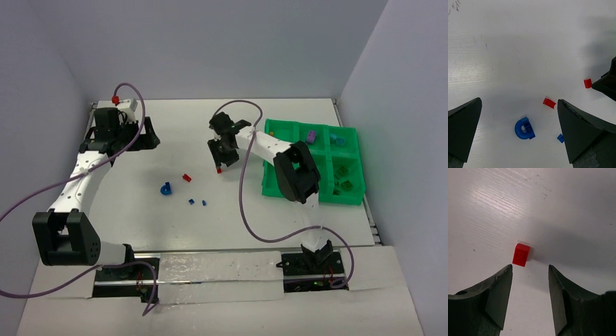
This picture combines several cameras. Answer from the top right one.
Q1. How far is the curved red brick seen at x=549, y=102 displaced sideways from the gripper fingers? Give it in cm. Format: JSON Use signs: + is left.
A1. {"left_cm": -6.8}

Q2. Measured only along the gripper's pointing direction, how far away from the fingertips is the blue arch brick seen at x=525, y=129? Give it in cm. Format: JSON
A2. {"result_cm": 4.3}

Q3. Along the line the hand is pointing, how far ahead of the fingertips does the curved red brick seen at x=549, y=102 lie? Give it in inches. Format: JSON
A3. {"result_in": 4.1}

